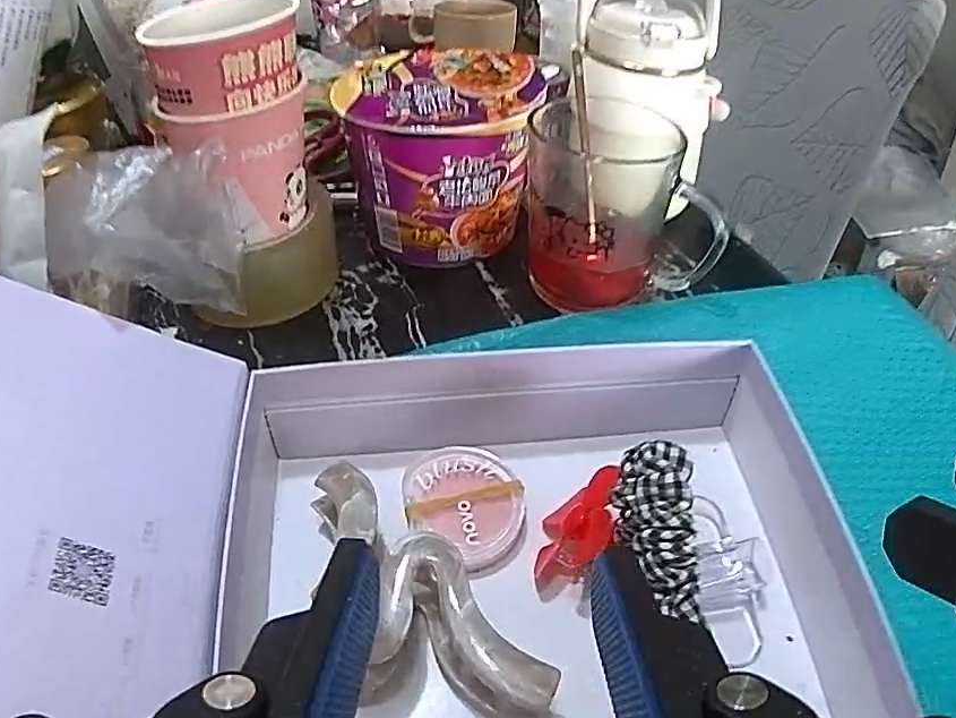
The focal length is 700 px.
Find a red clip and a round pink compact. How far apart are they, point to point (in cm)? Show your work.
Red clip: at (578, 530), depth ≈ 25.0 cm
Round pink compact: at (465, 494), depth ≈ 27.0 cm
Offset across the image ≈ 4.3 cm
Depth offset = 27.0 - 25.0 = 2.0 cm
Total distance = sqrt(offset across the image^2 + depth offset^2) = sqrt(4.3^2 + 2.0^2) = 4.7 cm
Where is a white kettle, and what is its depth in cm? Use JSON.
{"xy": [647, 39], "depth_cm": 35.7}
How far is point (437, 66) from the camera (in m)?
0.407
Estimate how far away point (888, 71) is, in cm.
48.8
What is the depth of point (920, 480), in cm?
28.9
